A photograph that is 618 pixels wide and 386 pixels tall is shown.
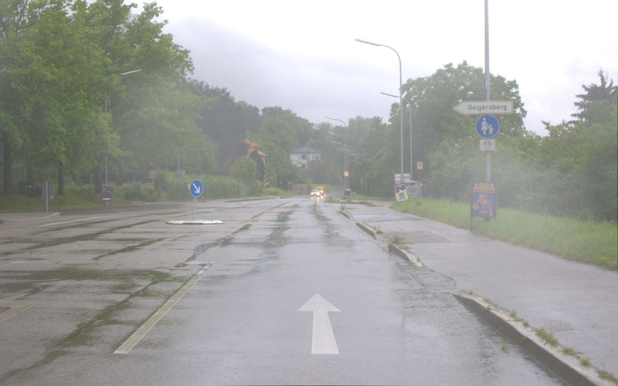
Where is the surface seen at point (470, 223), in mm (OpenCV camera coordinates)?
(4417, 922, 29833)

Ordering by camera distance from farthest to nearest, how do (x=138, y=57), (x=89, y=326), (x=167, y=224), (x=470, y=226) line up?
(x=138, y=57) > (x=167, y=224) > (x=470, y=226) > (x=89, y=326)

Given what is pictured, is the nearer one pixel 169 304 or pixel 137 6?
pixel 169 304

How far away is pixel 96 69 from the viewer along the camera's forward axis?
57.9m

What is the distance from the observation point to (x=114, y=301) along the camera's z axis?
13.4 m

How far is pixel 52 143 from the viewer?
183ft

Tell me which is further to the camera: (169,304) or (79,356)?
(169,304)

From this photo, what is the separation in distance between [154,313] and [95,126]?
4512 centimetres

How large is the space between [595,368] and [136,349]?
12.9 ft

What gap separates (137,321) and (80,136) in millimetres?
46774

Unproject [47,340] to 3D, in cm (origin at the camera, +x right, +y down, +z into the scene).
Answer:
(-244, 141, 1036)

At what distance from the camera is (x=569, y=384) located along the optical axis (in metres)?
8.19

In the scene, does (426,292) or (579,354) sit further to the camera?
(426,292)

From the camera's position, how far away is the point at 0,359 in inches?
369

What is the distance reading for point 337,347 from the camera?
997cm

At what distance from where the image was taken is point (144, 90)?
79.1 meters

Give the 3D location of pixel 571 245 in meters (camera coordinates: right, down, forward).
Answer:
(4.54, 0.96, 18.94)

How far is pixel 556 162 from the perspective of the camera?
56594 mm

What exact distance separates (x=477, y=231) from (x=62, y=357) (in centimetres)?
1981

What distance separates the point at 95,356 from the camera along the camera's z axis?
30.6 ft

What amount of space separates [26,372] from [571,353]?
436 centimetres

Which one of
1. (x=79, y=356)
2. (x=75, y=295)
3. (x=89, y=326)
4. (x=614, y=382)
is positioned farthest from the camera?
(x=75, y=295)

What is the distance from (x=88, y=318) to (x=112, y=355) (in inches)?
99.8
